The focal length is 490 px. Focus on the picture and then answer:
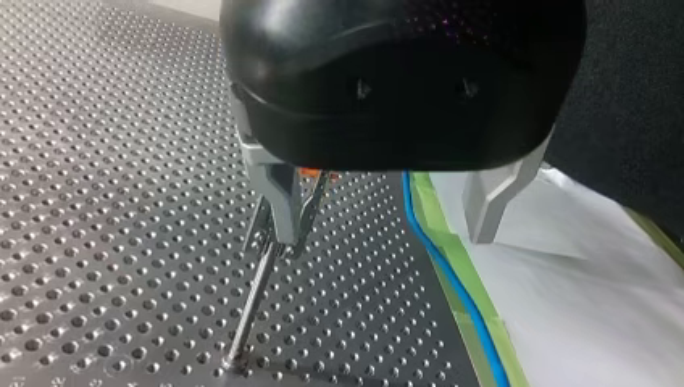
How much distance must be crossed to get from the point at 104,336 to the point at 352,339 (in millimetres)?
174

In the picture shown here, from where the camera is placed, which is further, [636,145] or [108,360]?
[636,145]

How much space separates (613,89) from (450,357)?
1.902ft

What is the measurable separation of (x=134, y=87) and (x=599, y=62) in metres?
0.687

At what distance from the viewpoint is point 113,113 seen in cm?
50.8

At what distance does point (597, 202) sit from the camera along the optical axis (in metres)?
0.779

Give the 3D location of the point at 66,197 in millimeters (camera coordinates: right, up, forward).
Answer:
(-228, 9, 399)

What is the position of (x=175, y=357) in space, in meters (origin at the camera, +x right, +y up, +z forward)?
(-0.113, -0.098, 0.324)

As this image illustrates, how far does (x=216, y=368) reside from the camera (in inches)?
12.76

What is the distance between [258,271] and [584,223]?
574mm

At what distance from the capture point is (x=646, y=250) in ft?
2.266

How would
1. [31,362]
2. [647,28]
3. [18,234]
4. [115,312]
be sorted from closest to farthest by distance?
1. [31,362]
2. [115,312]
3. [18,234]
4. [647,28]

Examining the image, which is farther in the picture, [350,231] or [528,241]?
[528,241]

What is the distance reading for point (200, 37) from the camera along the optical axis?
732 millimetres

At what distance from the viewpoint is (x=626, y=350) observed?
1.602 feet

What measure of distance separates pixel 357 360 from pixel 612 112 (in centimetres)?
63.4

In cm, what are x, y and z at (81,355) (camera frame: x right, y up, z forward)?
(-16.2, -9.0, 30.0)

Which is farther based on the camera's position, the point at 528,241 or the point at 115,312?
the point at 528,241

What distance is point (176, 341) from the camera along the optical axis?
33.0cm

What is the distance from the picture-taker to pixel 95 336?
0.315m

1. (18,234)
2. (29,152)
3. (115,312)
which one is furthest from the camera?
(29,152)

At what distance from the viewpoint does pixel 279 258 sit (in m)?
0.422

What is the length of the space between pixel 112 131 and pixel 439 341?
36.9cm
